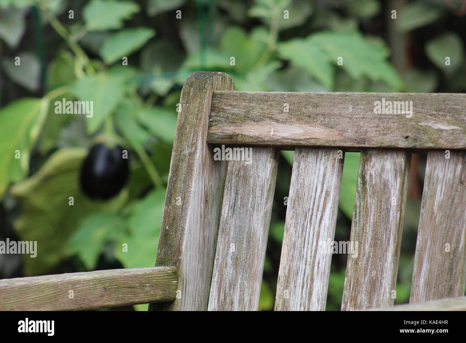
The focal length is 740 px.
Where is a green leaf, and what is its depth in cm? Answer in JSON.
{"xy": [55, 208], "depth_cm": 124.0}
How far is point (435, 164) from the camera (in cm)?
63.8
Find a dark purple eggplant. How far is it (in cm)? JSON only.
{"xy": [103, 172], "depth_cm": 107.6}
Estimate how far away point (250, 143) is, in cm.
68.3
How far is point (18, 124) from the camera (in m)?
1.07
